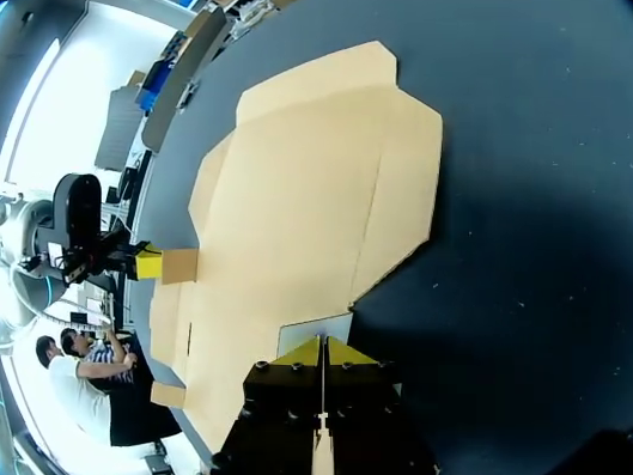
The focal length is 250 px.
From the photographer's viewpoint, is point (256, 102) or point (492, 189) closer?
point (492, 189)

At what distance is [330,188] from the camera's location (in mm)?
150

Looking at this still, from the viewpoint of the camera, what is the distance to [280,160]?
189mm

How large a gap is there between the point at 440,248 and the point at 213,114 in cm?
37.1

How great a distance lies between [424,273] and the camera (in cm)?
10.5

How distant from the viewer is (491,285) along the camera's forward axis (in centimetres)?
8.5

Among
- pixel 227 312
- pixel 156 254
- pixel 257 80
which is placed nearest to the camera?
pixel 227 312

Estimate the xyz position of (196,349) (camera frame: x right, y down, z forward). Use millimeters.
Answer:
(-131, 120, 232)

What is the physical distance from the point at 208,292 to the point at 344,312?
0.516 ft

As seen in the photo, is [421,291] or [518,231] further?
[421,291]

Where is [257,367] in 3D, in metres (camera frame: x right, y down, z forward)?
(-0.020, 0.044, 0.076)

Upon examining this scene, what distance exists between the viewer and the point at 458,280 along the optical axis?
9.4 cm

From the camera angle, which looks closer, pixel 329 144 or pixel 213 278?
pixel 329 144

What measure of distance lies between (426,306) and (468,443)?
2.87 inches

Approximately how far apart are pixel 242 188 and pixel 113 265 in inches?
6.41

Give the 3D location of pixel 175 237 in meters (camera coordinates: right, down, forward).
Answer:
(-0.202, -0.002, 0.322)

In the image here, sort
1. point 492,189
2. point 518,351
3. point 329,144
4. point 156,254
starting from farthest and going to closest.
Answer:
point 156,254
point 329,144
point 492,189
point 518,351

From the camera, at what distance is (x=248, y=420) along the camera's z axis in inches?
2.29

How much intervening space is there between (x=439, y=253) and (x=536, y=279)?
0.153 feet

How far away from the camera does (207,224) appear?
0.824ft

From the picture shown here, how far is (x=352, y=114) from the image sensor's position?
15.1cm

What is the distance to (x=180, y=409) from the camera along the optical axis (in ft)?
0.855

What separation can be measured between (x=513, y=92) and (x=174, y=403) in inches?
16.91
